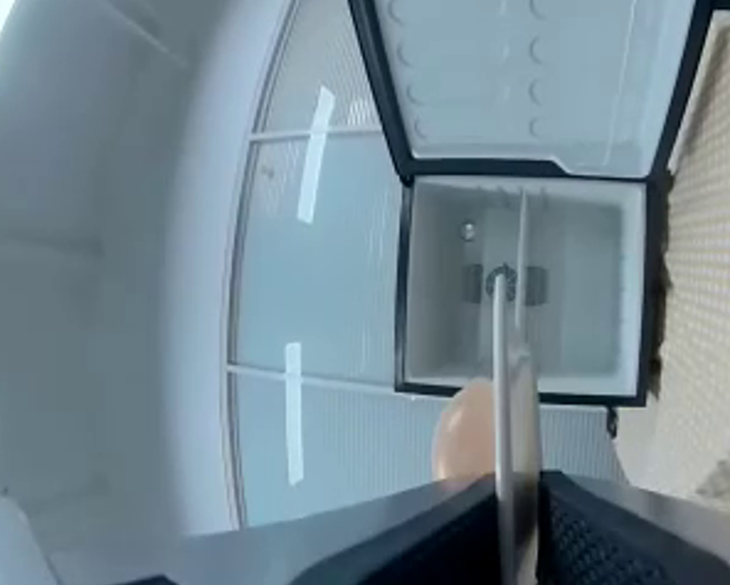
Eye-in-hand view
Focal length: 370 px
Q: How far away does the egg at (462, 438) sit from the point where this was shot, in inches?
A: 5.5 in
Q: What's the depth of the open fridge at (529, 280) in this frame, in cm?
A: 77.4 cm
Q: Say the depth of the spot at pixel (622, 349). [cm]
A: 56.9 cm
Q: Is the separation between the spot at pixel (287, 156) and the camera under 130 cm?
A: No
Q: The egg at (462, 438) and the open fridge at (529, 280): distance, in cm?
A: 71.6 cm
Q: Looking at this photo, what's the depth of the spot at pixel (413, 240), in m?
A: 0.678 m
